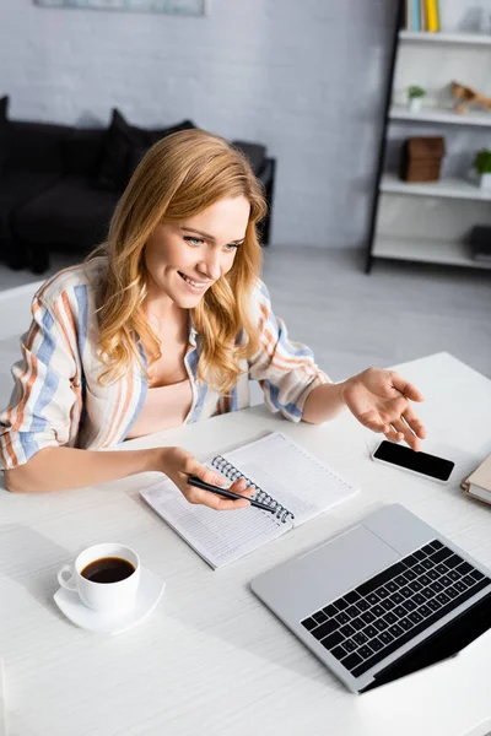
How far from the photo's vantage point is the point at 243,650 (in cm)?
96

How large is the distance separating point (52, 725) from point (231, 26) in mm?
3491

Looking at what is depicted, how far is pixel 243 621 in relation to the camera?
100 centimetres

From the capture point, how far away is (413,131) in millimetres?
3805

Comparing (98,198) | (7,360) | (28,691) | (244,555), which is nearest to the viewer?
(28,691)

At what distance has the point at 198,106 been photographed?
3.86 meters

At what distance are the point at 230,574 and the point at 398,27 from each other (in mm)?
2997

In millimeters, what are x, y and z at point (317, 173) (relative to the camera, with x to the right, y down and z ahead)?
(383, -1037, 3971)

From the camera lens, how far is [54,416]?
4.11 feet

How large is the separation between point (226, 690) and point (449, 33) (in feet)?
10.6

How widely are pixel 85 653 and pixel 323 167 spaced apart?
3.38 meters

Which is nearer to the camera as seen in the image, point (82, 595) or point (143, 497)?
point (82, 595)

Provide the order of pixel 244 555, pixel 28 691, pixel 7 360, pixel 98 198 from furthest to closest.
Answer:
pixel 98 198 → pixel 7 360 → pixel 244 555 → pixel 28 691

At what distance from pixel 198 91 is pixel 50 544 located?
10.5ft

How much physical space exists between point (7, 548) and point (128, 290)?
1.51 feet

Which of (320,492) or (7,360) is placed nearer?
(320,492)

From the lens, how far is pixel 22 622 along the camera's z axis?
0.98m

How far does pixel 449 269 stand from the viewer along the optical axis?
3971mm

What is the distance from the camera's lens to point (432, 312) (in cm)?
351

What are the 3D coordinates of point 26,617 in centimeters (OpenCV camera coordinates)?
(-29, 33, 99)

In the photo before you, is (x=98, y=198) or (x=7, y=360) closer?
(x=7, y=360)

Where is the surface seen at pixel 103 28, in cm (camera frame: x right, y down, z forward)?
(-71, -171, 375)

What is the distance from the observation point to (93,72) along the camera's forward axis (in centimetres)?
386
